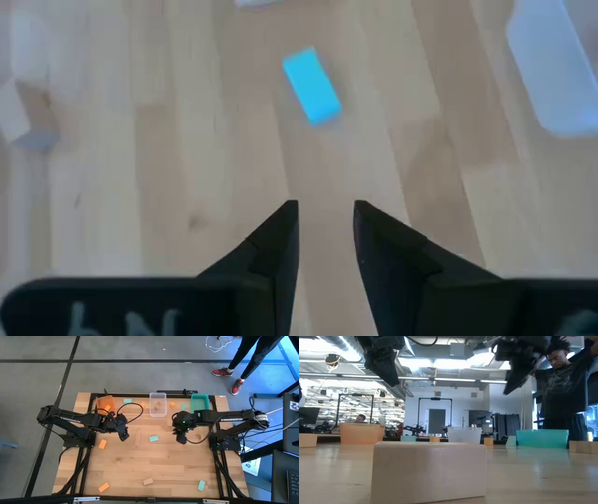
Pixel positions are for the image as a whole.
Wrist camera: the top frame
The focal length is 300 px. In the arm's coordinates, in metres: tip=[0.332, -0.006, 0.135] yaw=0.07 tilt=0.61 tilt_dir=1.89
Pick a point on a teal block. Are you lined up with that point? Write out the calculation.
Teal block: at (313, 86)
Where the gripper would land, going straight down: (337, 230)
Error right in the picture ≈ -0.017 m
Error up in the picture ≈ 0.118 m
Picture right, in the arm's axes = (cos(yaw), sin(yaw)) = (cos(0.07), sin(0.07)) = (0.998, 0.070)
Picture up, in the arm's axes = (-sin(yaw), cos(yaw)) = (-0.070, 0.998)
Move = error right × picture right + error up × picture up = -0.017 × (0.998, 0.070) + 0.118 × (-0.070, 0.998) = (-0.025, 0.117) m
New position = tip + move = (0.332, -0.006) + (-0.025, 0.117) = (0.307, 0.111) m
Distance to move = √((-0.025)² + 0.117²) = 0.120 m
Lined up (within 0.02 m)? 0.120 ≥ 0.02, so no
